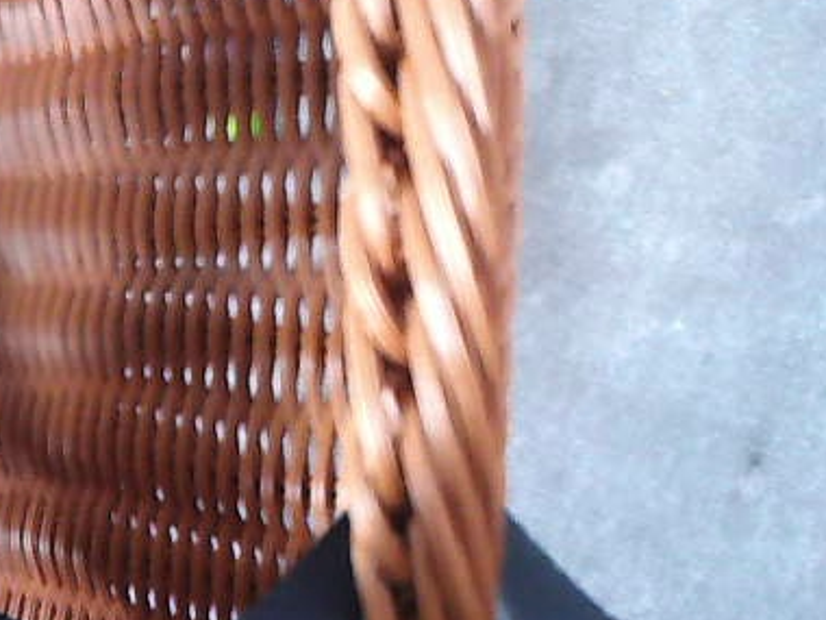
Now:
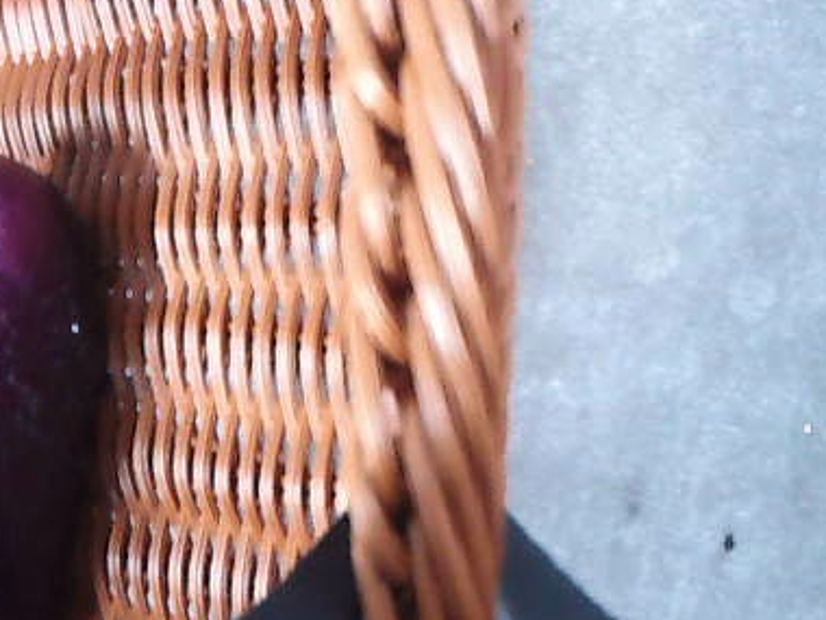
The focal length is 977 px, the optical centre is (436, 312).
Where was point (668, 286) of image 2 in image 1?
[810, 231]
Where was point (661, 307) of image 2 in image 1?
[801, 253]
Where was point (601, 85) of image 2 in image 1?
[749, 17]
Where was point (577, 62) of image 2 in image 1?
out of view
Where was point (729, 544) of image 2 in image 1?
out of view
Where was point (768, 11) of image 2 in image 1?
out of view
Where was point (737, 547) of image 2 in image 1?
out of view
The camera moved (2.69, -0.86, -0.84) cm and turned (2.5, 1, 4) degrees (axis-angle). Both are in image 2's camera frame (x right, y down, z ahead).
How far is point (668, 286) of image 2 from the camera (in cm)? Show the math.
In image 1: (810, 231)
Lens distortion: small
Without the rotation = (810, 231) rotated by (-2.5, -1, -4) degrees = (784, 249)
Parallax in x = 784 - 668 = 116 px
Pixels from centre = 784 - 436 = 348 px
Depth = (focal length * move right - pixels from centre * move ahead) / parallax = (977 * 2.69 - 348 * (-0.84)) / 116 = (2628.13 - (-292.32)) / 116 = 2920.45 / 116 = 25.2 cm
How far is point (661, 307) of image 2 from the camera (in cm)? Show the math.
In image 1: (801, 253)
Lens distortion: small
Without the rotation = (801, 253) rotated by (-2.5, -1, -4) degrees = (777, 271)
Parallax in x = 777 - 661 = 116 px
Pixels from centre = 777 - 436 = 341 px
Depth = (focal length * move right - pixels from centre * move ahead) / parallax = (977 * 2.69 - 341 * (-0.84)) / 116 = (2628.13 - (-286.44)) / 116 = 2914.57 / 116 = 25.1 cm
